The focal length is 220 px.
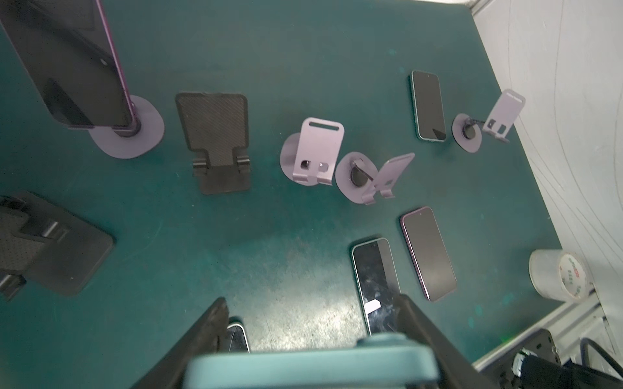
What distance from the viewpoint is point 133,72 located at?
31.5 cm

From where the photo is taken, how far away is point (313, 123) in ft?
0.93

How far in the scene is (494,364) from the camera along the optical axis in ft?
1.29

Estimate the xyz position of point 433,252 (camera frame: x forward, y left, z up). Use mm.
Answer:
(396, -228, -110)

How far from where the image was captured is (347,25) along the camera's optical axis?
450 mm

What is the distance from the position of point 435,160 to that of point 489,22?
0.46 m

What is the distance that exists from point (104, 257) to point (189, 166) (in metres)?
0.14

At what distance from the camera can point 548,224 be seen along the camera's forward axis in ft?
1.68

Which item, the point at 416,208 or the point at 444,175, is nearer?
the point at 416,208

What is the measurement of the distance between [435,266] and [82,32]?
21.18 inches

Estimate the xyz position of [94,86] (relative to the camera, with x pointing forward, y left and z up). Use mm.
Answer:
(217, 211, 93)

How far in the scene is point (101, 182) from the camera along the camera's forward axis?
27.9cm

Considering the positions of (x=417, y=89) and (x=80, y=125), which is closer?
(x=80, y=125)

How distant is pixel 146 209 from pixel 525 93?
2.806 feet

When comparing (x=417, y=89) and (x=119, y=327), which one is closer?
(x=119, y=327)

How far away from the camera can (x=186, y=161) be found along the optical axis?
0.31 m

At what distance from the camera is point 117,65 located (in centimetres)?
21.2

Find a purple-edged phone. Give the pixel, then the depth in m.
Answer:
(70, 64), 0.202 m
